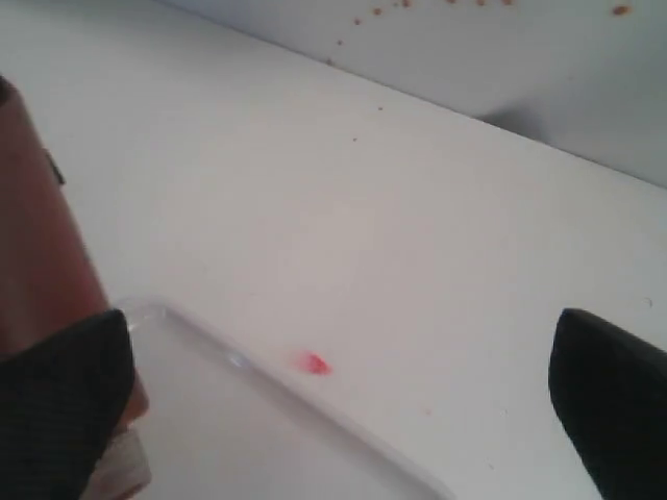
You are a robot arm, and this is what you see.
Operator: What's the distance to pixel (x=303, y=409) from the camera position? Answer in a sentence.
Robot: The estimated depth of pixel (x=303, y=409) from the camera is 326 mm.
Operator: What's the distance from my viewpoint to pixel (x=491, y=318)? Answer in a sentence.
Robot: Pixel (x=491, y=318) appears at a camera distance of 378 mm.
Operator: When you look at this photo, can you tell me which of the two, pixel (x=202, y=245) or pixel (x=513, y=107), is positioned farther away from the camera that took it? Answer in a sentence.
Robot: Comparing pixel (x=202, y=245) with pixel (x=513, y=107), the object at greater depth is pixel (x=513, y=107).
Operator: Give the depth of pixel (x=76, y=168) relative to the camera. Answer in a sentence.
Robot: The z-distance from the camera to pixel (x=76, y=168) is 430 mm.
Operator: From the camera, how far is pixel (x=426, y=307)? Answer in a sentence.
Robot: The camera depth at pixel (x=426, y=307) is 378 mm.
